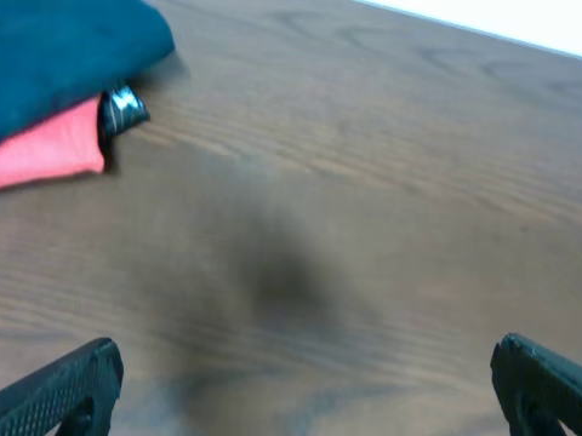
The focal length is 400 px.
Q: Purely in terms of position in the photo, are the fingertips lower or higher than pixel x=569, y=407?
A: Higher.
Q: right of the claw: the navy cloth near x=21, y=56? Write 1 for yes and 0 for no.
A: 0
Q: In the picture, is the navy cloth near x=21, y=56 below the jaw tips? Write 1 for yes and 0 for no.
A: 0.
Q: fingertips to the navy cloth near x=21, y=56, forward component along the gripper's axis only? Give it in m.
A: 0.23 metres.
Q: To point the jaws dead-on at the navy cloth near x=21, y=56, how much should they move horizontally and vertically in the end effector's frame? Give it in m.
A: 0.21 metres to the left, 0.05 metres up.
